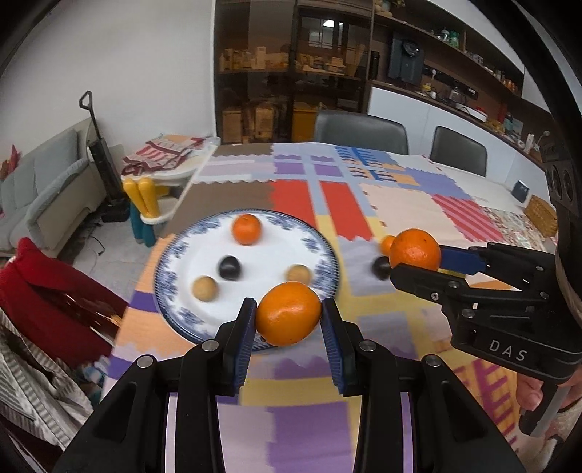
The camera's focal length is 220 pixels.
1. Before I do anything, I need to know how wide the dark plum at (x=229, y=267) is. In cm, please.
approx. 2.6cm
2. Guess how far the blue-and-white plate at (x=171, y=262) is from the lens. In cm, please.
approx. 25.3cm
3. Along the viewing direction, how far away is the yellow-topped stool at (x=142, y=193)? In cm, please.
approx. 97.2cm
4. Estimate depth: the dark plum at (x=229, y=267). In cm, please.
approx. 23.9cm
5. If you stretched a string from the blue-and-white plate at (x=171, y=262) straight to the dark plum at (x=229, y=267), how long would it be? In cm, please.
approx. 8.3cm
